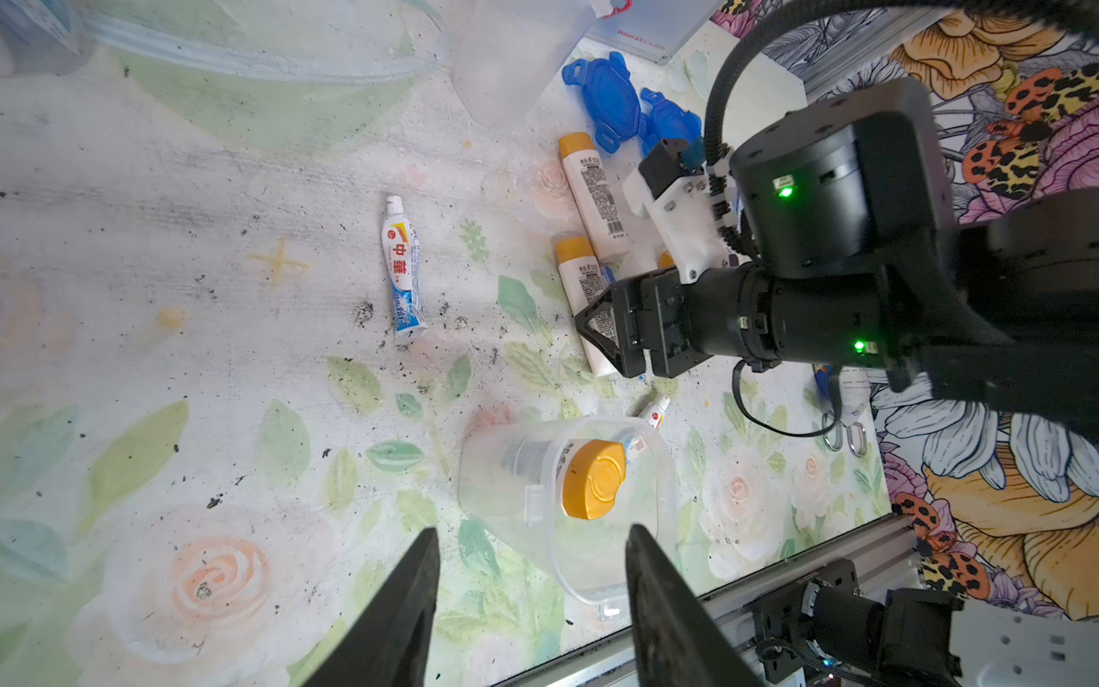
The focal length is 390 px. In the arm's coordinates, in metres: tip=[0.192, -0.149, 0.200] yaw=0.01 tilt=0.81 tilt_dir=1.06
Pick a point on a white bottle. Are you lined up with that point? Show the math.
White bottle: pixel (581, 163)
Where the gripper would land, going straight down: (405, 469)
Offset right in the image ≈ 0.142 m
Offset up in the image ≈ 0.256 m
Image right, in the arm's axes = (cos(yaw), sin(yaw)) = (cos(0.01), sin(0.01)) = (1.000, 0.010)
Image up, in the arm's axes = (-sin(yaw), cos(yaw)) = (-0.010, 1.000)
Move = offset right × image right + offset up × image up = 0.142 × (1.000, 0.010) + 0.256 × (-0.010, 1.000) = (0.139, 0.257) m
New position = tip + move = (0.192, -0.149) + (0.139, 0.257) = (0.331, 0.108) m
Length of the move = √(0.139² + 0.257²) = 0.292 m
Lined up (within 0.02 m)? 0.292 ≥ 0.02, so no
